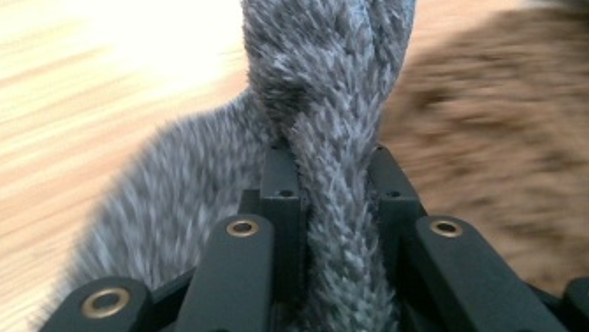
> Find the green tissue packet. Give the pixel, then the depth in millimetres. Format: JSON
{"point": null, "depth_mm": null}
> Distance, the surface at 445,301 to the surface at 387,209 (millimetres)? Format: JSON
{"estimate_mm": 26}
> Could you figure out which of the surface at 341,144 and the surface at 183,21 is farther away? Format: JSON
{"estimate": "surface at 183,21"}
